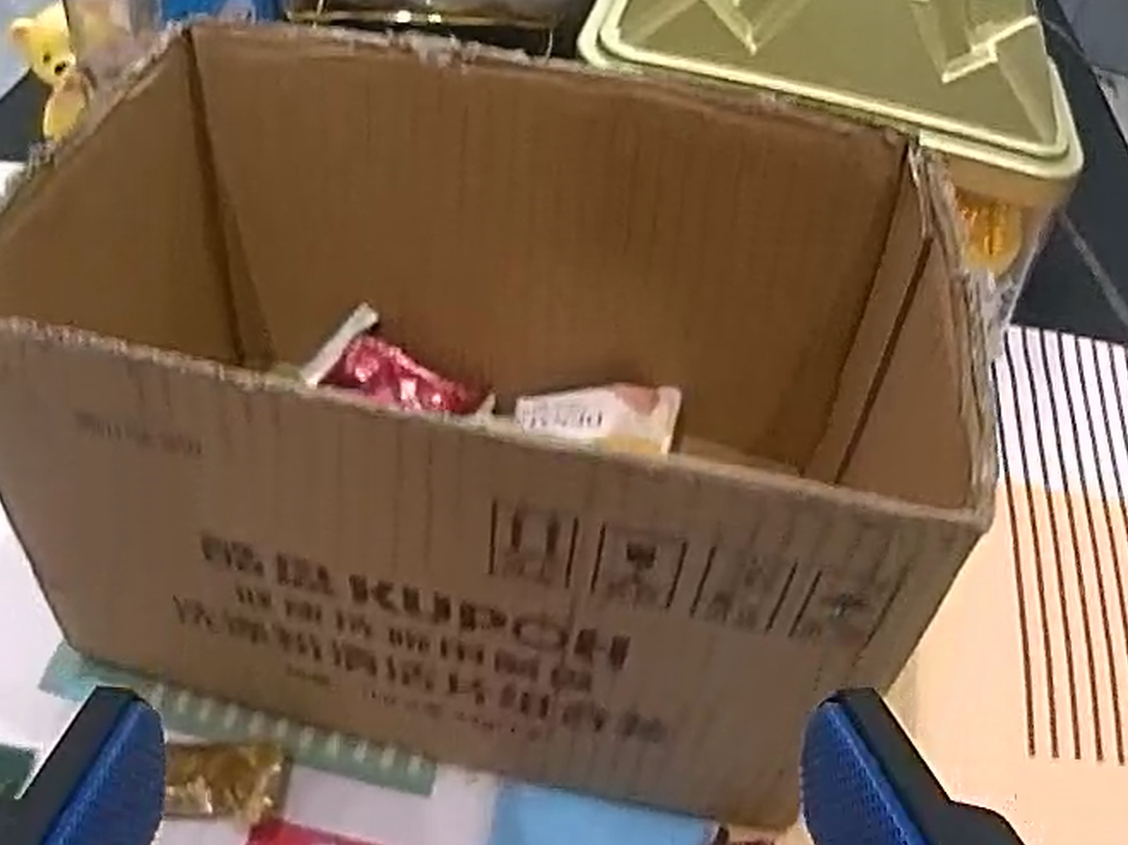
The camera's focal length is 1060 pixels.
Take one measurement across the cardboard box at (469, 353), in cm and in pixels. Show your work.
Actual span: about 19.6 cm
Edges: (391, 743), (529, 61)
Span in the image = sqrt((529 - 391)^2 + (743 - 61)^2) = 696 px
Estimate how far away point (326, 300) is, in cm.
36.9
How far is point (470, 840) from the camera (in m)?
0.284
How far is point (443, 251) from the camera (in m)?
0.341
